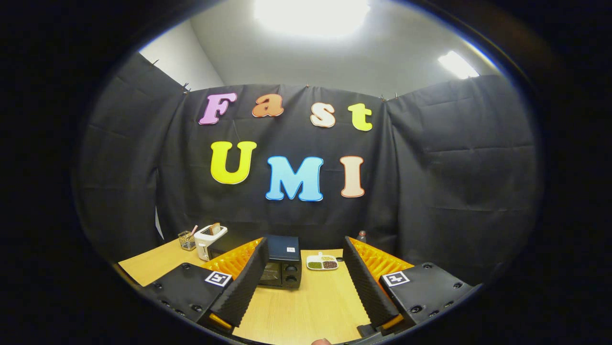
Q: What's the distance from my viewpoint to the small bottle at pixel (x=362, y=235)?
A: ~26.7 inches
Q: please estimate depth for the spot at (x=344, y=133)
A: ~41.2 inches
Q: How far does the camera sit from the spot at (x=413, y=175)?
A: ~31.7 inches
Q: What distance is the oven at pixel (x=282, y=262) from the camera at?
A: ~17.1 inches
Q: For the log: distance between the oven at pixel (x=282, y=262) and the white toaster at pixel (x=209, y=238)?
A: ~15.1 inches
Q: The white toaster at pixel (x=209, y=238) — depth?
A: ~21.9 inches
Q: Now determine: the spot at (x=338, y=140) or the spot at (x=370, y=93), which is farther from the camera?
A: the spot at (x=370, y=93)
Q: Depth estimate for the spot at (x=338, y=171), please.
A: ~39.9 inches
